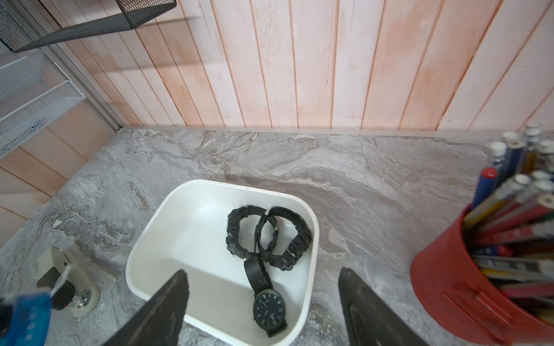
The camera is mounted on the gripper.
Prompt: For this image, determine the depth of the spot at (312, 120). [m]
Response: 0.447 meters.

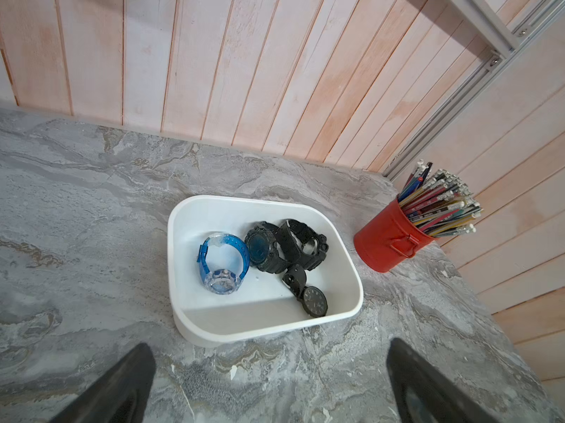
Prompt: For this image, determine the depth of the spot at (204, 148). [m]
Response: 0.444 meters.

